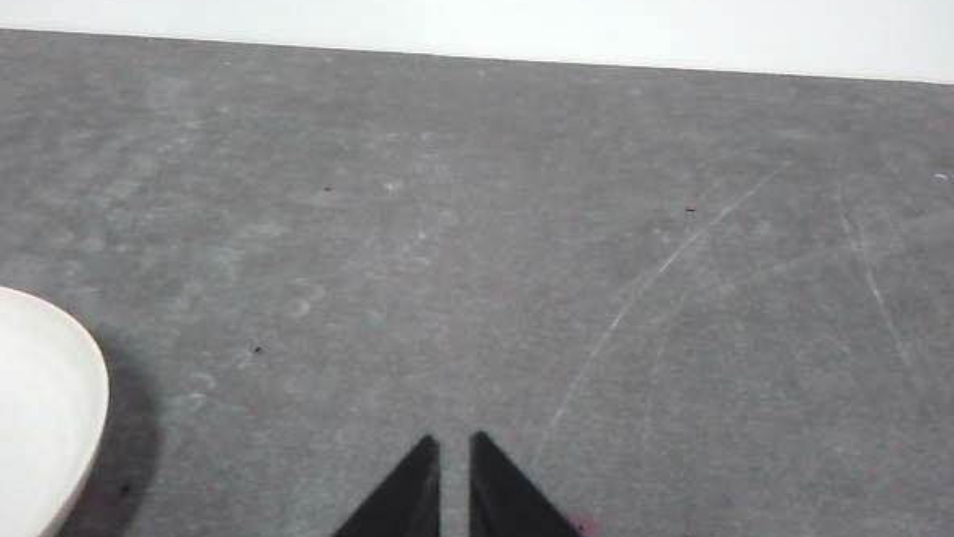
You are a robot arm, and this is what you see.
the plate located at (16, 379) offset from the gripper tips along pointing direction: 14.7 centimetres
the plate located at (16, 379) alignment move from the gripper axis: left: 16.9 centimetres; down: 6.5 centimetres
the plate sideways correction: left: 16.9 centimetres
